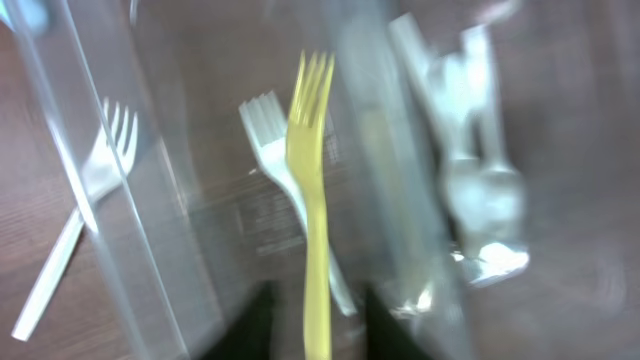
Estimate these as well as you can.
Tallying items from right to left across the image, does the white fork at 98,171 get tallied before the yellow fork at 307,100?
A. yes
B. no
B

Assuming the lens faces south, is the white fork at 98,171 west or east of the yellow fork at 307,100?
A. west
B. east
B

